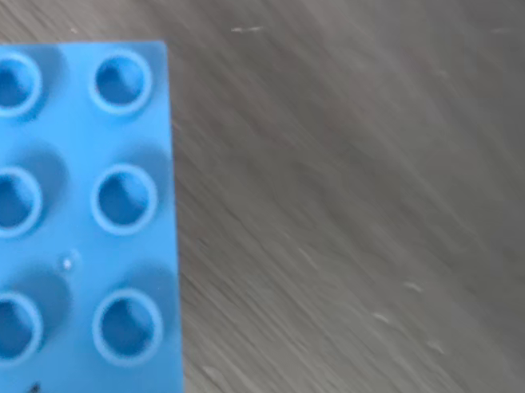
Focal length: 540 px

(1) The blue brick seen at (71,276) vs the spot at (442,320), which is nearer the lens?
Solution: the blue brick seen at (71,276)
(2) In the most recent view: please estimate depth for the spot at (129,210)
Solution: 7.8 centimetres
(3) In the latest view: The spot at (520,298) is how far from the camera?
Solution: 21.7 centimetres
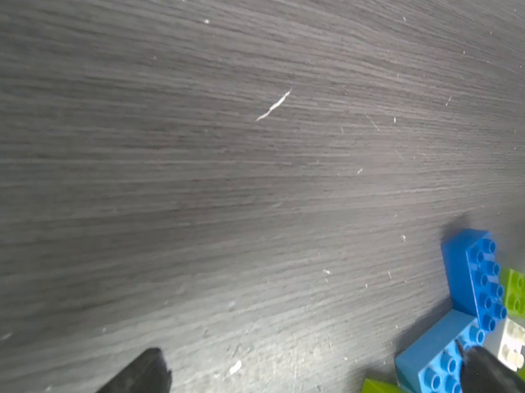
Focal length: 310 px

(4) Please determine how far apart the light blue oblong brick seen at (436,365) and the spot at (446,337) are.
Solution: 2.0 centimetres
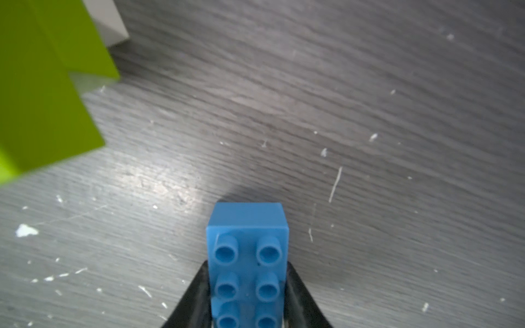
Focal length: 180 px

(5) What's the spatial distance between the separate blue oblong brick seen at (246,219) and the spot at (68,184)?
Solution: 8.4 centimetres
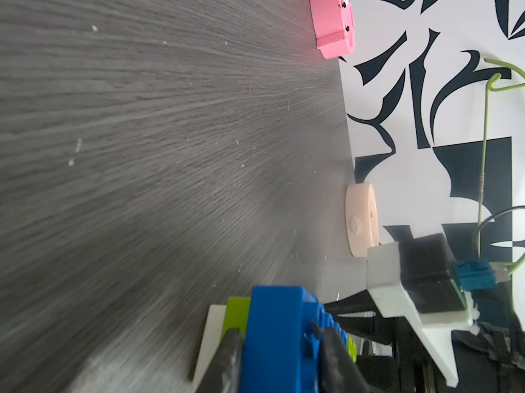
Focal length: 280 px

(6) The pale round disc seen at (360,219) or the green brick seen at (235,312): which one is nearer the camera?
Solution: the green brick
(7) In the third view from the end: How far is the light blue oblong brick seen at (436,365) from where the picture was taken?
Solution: 16.7 centimetres
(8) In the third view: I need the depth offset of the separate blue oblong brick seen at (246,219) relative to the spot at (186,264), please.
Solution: -2.1 centimetres
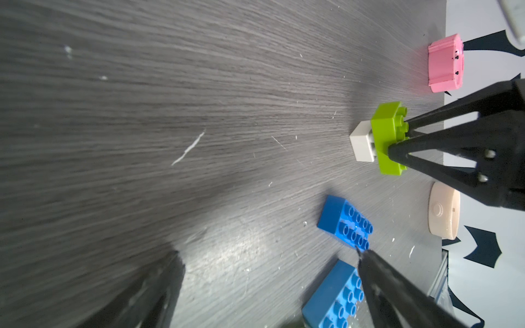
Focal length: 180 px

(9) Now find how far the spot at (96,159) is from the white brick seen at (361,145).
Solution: 20.7 centimetres
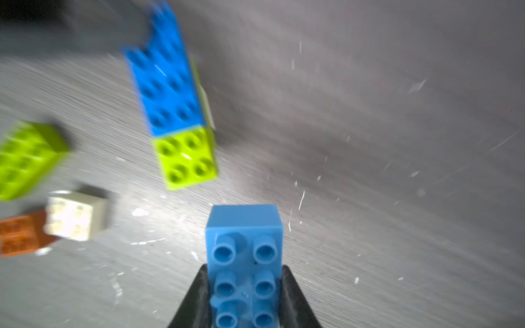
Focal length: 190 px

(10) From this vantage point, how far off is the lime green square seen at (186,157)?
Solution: 11.4 centimetres
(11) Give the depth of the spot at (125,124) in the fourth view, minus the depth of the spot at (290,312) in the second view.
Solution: -4.7 centimetres
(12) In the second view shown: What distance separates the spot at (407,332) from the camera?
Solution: 18.3 centimetres
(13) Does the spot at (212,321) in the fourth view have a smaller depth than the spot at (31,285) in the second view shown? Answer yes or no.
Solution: no
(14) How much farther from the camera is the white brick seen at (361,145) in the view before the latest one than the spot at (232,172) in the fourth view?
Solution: 2.7 centimetres
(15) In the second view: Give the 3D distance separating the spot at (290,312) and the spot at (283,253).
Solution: 2.9 centimetres
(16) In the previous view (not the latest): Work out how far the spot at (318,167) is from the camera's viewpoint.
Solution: 16.6 centimetres
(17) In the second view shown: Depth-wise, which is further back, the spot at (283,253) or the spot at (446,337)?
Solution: the spot at (446,337)
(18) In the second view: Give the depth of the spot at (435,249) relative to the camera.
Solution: 19.4 centimetres
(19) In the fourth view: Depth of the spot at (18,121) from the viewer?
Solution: 7.6 centimetres
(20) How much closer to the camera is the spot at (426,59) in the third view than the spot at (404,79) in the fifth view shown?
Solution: 22.6 centimetres
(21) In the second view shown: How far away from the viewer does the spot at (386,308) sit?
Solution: 17.6 centimetres
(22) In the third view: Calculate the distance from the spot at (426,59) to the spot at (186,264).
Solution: 13.4 centimetres
